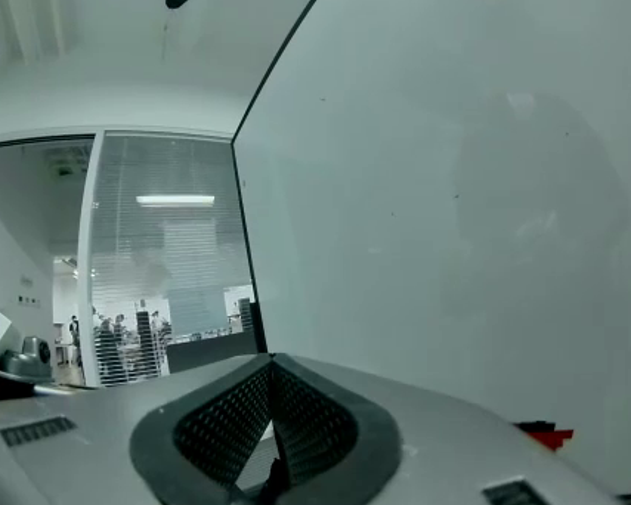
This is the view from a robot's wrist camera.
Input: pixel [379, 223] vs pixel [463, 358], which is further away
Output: pixel [379, 223]
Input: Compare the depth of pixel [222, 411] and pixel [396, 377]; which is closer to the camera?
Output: pixel [222, 411]
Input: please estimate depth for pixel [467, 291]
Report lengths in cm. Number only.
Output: 20.6
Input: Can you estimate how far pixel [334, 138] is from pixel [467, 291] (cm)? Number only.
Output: 28.0
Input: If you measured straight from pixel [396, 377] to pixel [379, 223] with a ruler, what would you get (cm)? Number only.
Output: 19.6
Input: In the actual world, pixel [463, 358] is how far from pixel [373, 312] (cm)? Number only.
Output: 12.2
